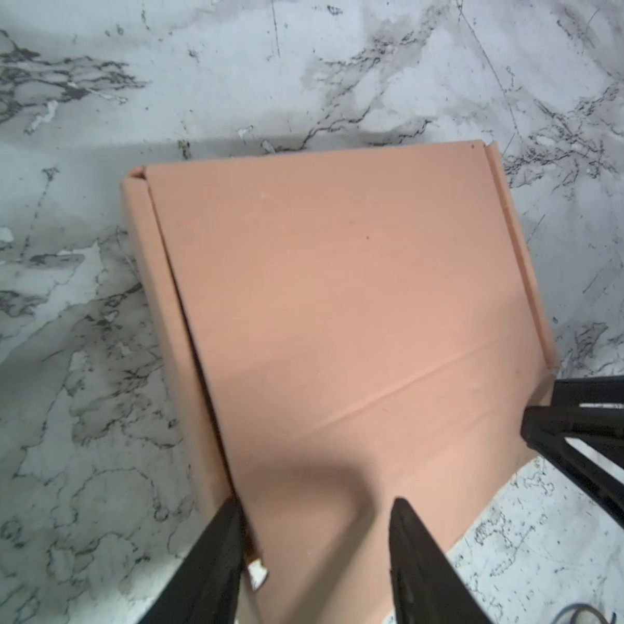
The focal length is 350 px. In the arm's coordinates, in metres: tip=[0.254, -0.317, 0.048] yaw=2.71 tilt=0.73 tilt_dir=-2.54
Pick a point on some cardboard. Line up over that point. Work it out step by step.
Cardboard: at (359, 349)
Where the gripper would land: (310, 515)
Gap right in the image ≈ 0.013 m
Gap up in the image ≈ 0.043 m
Image right, in the arm's axes = (cos(yaw), sin(yaw)) = (cos(2.71), sin(2.71)) = (-0.908, 0.418)
Image up, in the arm's axes = (-sin(yaw), cos(yaw)) = (-0.418, -0.908)
Move = gap right × image right + gap up × image up = 0.013 × (-0.908, 0.418) + 0.043 × (-0.418, -0.908) = (-0.030, -0.034) m
Target = tip + move = (0.254, -0.317) + (-0.030, -0.034) = (0.224, -0.351) m
Distance to move = √((-0.030)² + (-0.034)²) = 0.045 m
Lined up before the move (within 0.02 m)? 0.045 ≥ 0.02, so no
